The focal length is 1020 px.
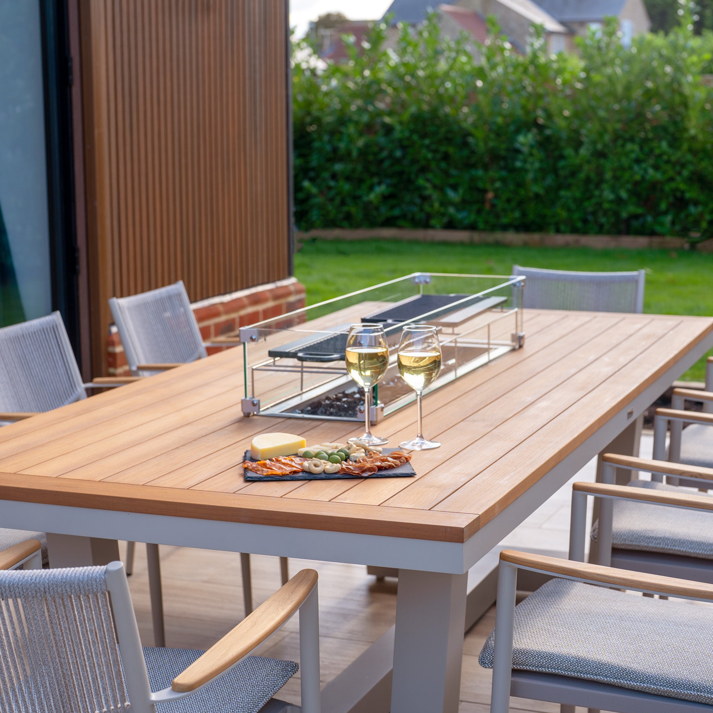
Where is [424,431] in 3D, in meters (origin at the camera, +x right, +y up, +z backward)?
(0.15, -0.16, -2.19)

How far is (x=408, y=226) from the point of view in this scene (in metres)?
11.3

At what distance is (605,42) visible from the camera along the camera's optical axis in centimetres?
1005

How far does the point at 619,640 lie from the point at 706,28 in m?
37.4

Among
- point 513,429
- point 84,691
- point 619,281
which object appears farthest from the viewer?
point 619,281

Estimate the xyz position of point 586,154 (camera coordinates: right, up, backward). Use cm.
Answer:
(224, 197, -996)

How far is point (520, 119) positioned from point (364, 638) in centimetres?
815

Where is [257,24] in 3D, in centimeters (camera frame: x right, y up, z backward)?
(-55, 184, -563)

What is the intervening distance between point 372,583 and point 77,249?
6.38 feet

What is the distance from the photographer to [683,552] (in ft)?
7.30

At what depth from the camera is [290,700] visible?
2.65 metres

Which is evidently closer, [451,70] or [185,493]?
[185,493]

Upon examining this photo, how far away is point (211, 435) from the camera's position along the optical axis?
7.12 ft

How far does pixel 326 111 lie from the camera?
36.5 feet

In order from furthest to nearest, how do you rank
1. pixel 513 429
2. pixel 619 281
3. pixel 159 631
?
pixel 619 281 > pixel 159 631 > pixel 513 429

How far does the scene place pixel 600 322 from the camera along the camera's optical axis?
3685 mm

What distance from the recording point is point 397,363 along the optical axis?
2.25 m

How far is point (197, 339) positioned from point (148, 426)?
1.43 m

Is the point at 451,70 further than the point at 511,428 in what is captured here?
Yes

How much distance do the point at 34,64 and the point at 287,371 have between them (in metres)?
2.50

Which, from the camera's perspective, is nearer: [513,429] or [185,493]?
[185,493]

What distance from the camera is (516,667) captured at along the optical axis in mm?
1732

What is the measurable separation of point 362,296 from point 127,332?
3.00ft
